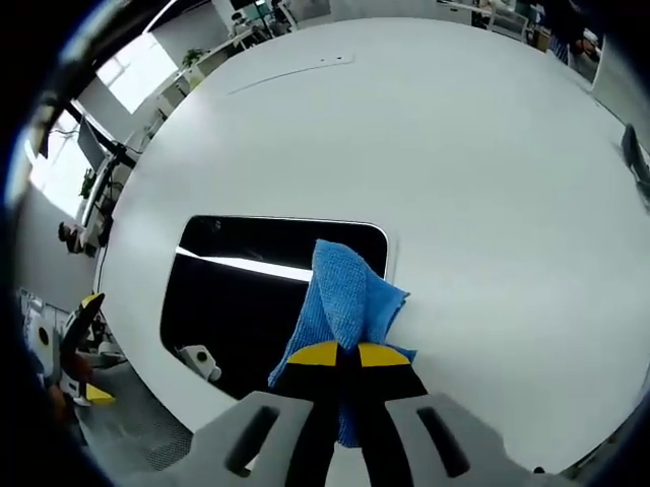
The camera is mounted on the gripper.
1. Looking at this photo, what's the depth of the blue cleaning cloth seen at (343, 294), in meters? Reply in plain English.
The blue cleaning cloth seen at (343, 294) has a depth from the camera of 0.114 m.
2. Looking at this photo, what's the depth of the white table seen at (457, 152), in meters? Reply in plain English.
The white table seen at (457, 152) has a depth from the camera of 0.164 m.
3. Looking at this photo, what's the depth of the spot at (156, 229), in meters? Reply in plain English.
The spot at (156, 229) has a depth from the camera of 0.237 m.
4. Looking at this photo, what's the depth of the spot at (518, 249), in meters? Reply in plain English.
The spot at (518, 249) has a depth from the camera of 0.123 m.
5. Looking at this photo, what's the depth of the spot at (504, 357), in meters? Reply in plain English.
The spot at (504, 357) has a depth from the camera of 0.101 m.
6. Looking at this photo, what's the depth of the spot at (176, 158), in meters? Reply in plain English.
The spot at (176, 158) has a depth from the camera of 0.301 m.
